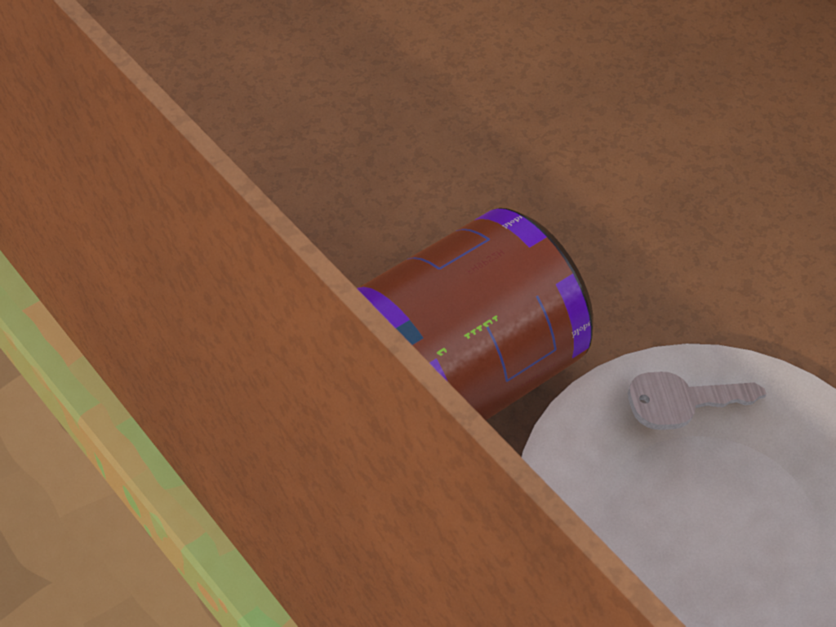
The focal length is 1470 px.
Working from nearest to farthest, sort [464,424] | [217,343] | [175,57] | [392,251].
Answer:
[464,424] < [217,343] < [392,251] < [175,57]

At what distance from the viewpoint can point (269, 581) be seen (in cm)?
51.3

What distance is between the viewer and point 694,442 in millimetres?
550

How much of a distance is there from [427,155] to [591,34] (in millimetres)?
113

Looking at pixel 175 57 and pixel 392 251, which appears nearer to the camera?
pixel 392 251

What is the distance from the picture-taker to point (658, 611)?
10.68 inches

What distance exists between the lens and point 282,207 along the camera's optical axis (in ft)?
2.07

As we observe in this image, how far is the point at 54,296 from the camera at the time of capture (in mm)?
576

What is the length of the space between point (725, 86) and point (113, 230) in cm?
33.9

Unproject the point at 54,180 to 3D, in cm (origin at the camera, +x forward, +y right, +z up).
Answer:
(48.1, -11.9, 4.3)

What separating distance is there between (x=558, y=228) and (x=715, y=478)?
5.41 inches

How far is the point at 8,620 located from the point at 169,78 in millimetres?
877

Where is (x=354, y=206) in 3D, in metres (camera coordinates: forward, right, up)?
(0.632, -0.027, 0.046)

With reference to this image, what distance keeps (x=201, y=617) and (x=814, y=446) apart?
38.27 inches

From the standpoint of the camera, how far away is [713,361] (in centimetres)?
55.6

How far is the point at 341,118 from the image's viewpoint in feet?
2.19

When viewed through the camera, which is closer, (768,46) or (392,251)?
(392,251)

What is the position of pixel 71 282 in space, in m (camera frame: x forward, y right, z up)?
(0.537, -0.127, 0.011)

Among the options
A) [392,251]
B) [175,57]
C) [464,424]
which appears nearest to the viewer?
[464,424]

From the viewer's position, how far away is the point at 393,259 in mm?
614

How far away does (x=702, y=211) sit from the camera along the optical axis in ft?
2.07

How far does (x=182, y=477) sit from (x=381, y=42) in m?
0.26

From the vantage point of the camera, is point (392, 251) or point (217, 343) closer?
point (217, 343)
